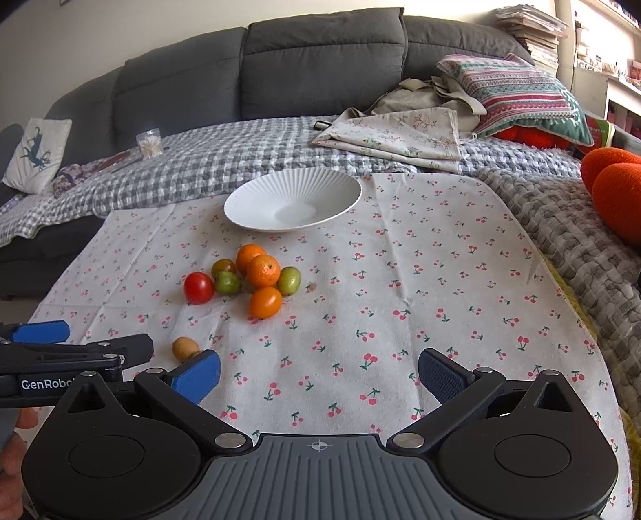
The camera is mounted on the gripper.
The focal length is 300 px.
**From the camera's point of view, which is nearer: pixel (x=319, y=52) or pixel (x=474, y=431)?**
pixel (x=474, y=431)

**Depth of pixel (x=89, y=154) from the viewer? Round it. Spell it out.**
forty inches

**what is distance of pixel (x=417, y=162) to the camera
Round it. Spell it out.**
twenty-two inches

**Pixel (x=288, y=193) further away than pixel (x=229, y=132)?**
no

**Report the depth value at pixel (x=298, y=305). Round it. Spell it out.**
thirteen inches

